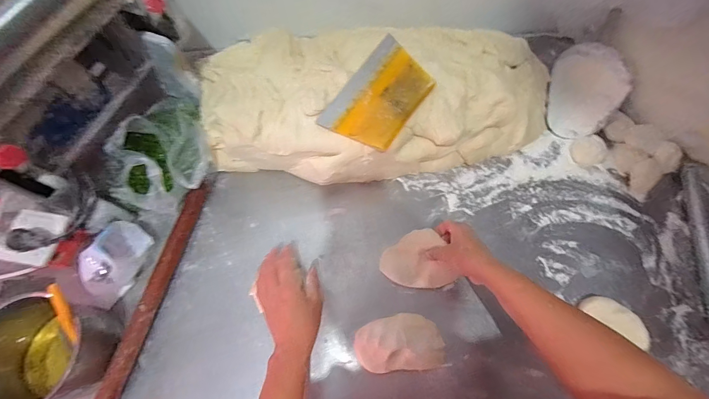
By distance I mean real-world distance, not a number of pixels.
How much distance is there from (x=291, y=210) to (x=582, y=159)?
58.8 cm

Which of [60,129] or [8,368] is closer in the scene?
[8,368]

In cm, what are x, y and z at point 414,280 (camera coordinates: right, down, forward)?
(10.1, 13.6, 53.4)

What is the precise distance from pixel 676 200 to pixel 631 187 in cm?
7.8

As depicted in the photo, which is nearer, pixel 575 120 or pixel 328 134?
pixel 328 134

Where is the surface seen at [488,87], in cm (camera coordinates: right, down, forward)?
(24.1, -20.1, 57.0)

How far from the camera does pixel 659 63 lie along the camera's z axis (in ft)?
2.074

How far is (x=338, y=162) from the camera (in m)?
0.560

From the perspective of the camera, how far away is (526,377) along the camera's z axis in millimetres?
491

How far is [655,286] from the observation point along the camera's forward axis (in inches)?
21.35

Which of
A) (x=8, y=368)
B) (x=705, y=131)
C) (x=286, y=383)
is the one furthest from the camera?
(x=705, y=131)

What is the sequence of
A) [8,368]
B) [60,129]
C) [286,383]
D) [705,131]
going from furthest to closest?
[705,131], [60,129], [8,368], [286,383]

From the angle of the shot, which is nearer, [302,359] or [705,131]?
[302,359]

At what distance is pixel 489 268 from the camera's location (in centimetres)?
41.8

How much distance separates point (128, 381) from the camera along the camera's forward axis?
48.5 centimetres

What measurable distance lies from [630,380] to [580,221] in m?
0.357

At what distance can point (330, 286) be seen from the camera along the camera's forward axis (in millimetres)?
554

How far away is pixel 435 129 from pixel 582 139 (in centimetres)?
33.3

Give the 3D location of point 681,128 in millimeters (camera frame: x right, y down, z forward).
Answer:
(647, -140, 629)

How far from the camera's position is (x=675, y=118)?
0.629 meters

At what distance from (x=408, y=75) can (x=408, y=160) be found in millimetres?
146

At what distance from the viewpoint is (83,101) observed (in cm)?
53.4

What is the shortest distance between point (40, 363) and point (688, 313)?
3.388ft
